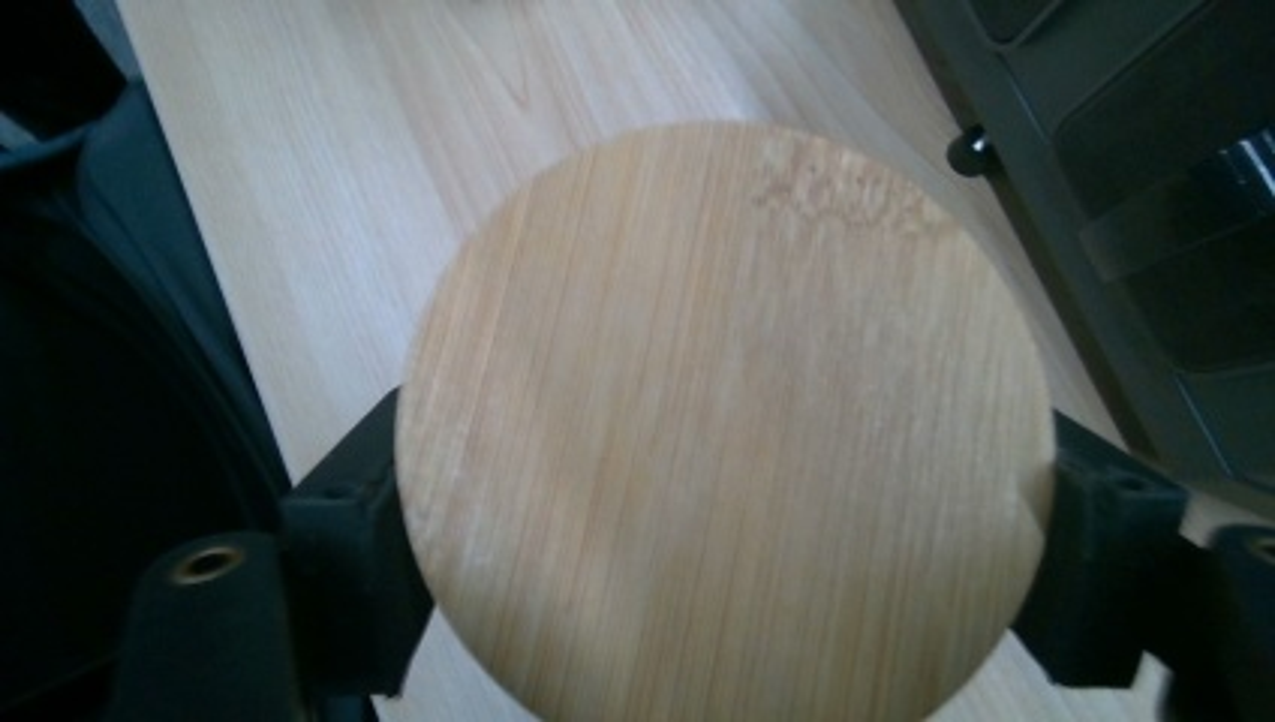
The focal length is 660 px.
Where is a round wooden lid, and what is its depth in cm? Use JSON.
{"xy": [723, 419], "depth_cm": 6.5}
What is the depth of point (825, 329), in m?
0.07
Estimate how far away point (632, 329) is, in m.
0.07
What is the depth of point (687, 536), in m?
0.06
